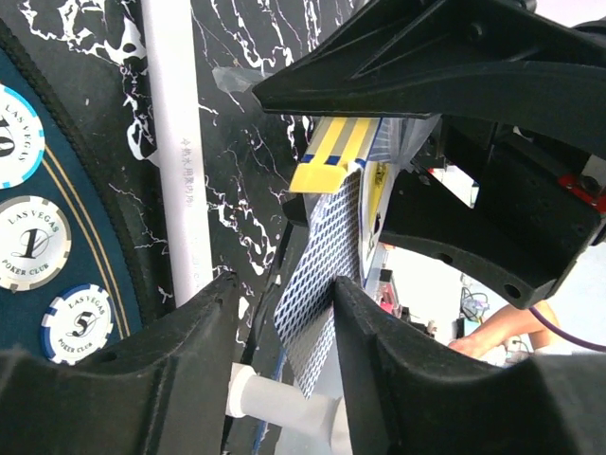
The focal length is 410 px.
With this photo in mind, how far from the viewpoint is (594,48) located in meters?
0.113

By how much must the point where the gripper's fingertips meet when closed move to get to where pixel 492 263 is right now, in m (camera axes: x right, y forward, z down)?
(0.089, 0.030, -0.004)

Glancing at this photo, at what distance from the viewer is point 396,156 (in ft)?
0.647

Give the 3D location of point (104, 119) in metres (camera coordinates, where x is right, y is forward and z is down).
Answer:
(-0.103, 0.208, -0.056)

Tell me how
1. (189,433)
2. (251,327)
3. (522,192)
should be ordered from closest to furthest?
1. (189,433)
2. (522,192)
3. (251,327)

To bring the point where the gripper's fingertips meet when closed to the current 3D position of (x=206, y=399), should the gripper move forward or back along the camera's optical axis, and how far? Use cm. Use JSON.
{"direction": "back", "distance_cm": 6.1}

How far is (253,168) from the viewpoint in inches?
14.14

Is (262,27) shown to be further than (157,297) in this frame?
Yes

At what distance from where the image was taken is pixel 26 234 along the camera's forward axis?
16.6 centimetres

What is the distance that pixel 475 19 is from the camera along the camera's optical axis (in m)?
0.141

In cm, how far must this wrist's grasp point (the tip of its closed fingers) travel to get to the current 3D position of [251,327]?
25.1

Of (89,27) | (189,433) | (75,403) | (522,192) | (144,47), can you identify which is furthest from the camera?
(144,47)

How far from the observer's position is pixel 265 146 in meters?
0.376

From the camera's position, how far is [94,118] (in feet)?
0.660

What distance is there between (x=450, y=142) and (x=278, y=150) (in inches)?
8.71

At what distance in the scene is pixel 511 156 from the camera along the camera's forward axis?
0.167 metres

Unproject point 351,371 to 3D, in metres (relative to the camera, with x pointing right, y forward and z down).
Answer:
(0.011, 0.092, 0.032)

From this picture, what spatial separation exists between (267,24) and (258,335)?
0.288m

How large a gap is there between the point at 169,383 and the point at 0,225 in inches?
5.52

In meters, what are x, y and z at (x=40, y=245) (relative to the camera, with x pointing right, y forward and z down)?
(-0.114, 0.173, 0.008)

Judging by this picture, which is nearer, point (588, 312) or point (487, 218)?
point (487, 218)

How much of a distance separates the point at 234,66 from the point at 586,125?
0.261 metres

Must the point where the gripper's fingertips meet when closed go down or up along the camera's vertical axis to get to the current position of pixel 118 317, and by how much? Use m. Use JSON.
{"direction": "down", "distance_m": 0.030}

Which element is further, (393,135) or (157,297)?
(157,297)

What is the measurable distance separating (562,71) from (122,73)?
7.91 inches

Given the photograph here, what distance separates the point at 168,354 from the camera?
73 mm

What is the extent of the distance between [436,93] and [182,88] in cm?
14.5
